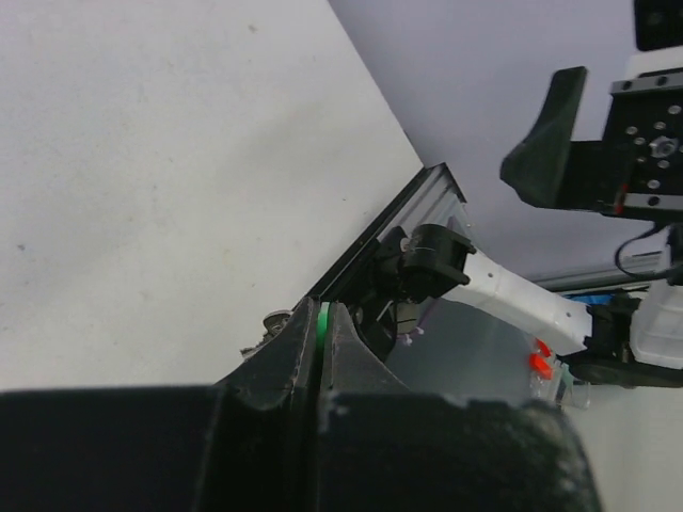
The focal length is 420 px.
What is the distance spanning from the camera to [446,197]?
794mm

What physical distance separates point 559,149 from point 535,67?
1.396ft

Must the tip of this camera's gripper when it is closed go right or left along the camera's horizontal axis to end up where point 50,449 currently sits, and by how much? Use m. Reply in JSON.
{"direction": "left", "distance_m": 0.017}

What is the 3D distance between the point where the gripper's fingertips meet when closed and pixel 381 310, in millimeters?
470

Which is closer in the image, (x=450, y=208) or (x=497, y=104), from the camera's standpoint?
(x=497, y=104)

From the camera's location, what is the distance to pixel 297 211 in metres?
0.557

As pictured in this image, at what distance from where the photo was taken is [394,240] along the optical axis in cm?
66.6

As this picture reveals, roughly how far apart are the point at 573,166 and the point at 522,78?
422 mm

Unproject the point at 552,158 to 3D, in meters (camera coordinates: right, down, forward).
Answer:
(0.141, -0.068, 0.276)

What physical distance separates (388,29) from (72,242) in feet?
1.932

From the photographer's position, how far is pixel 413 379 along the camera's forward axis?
64.6cm

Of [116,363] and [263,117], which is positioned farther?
[263,117]

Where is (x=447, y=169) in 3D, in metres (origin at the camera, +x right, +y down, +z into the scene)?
(0.207, -0.175, 0.800)

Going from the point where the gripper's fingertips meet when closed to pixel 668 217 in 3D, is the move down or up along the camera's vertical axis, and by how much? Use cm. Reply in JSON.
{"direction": "up", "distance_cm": 4.4}

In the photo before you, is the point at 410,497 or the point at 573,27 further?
the point at 573,27

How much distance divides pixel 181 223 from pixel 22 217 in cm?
13.9

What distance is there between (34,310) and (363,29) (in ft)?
2.135

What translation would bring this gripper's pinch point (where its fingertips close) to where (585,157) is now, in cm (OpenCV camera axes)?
(17.5, -8.9, 13.8)

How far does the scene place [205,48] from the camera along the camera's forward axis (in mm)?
509

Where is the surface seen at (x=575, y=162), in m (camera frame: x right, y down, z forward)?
(0.165, -0.069, 0.291)

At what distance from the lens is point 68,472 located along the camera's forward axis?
30 millimetres

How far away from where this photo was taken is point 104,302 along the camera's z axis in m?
0.389

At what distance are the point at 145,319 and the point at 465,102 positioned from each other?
1.957 feet

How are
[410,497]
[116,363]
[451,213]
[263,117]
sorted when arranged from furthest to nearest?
[451,213] → [263,117] → [116,363] → [410,497]

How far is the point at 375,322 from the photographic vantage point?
23.67 inches

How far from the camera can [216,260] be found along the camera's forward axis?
0.469 m

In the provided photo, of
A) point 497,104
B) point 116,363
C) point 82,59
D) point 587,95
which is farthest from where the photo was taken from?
point 497,104
